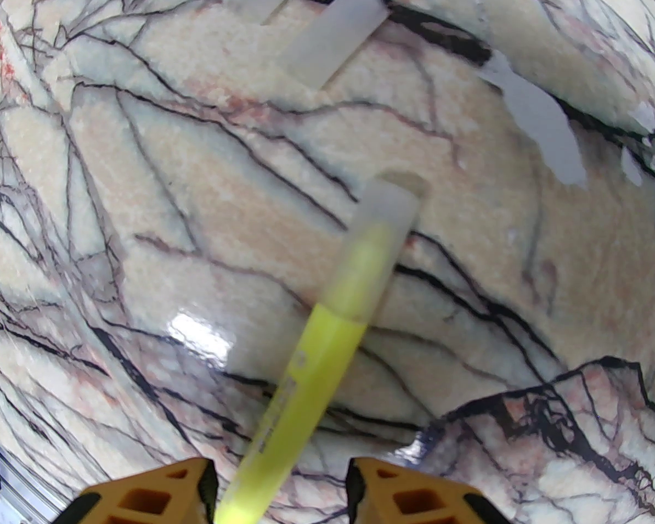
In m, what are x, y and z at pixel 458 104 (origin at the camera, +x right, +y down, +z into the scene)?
(0.041, -0.047, 0.098)

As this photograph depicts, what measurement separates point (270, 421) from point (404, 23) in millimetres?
128

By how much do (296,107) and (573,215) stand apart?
9.5 centimetres

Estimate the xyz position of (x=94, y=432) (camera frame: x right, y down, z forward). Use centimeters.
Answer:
(-9.4, 7.1, 11.6)

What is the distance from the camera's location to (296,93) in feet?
0.329

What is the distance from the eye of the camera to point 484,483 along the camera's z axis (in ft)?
0.355

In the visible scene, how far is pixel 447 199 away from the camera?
0.101 meters

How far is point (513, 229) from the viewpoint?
0.100m

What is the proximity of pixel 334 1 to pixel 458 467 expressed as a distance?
0.162m

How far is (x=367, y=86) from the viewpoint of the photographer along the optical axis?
0.099m

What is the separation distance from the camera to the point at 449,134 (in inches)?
3.90

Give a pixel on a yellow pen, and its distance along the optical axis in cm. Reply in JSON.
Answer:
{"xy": [319, 352], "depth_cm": 9.4}

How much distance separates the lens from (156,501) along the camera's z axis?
6.0 cm

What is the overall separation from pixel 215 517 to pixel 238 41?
0.163 meters

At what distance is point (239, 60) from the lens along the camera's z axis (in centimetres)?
10.0
